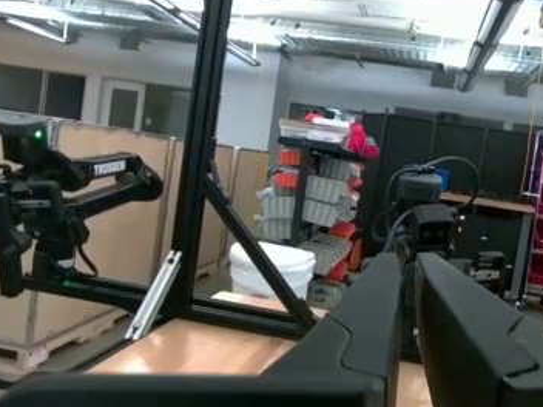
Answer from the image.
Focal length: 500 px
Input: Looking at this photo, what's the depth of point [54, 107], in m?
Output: 5.42
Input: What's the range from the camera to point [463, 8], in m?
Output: 4.07
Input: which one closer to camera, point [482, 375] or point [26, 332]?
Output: point [482, 375]
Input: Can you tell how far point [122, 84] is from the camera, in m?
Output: 5.29
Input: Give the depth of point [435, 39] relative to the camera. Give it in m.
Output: 4.59
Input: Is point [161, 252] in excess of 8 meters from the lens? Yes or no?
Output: no
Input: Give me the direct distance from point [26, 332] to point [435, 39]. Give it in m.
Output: 4.05
